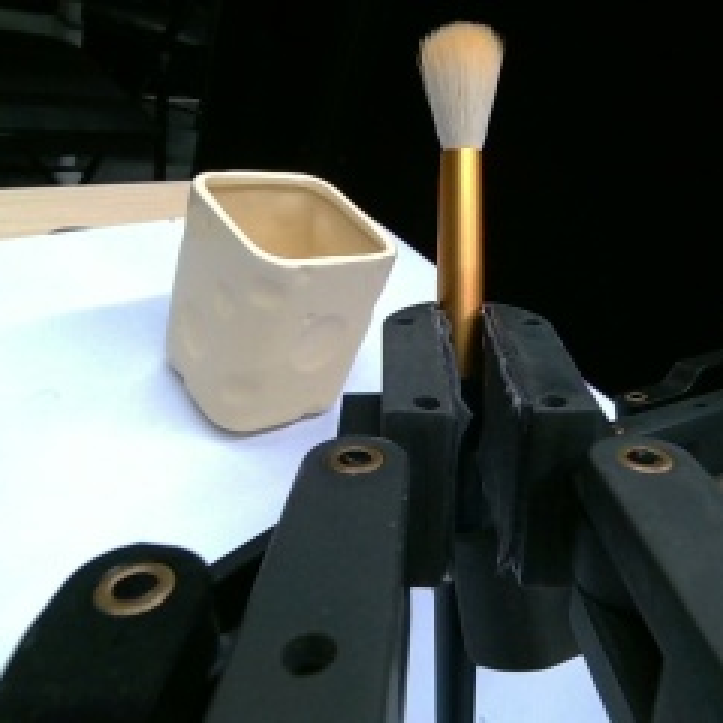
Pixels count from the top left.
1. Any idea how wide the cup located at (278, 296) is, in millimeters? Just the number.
98
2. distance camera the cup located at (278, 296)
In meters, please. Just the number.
0.281
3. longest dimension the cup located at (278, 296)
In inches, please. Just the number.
5.4
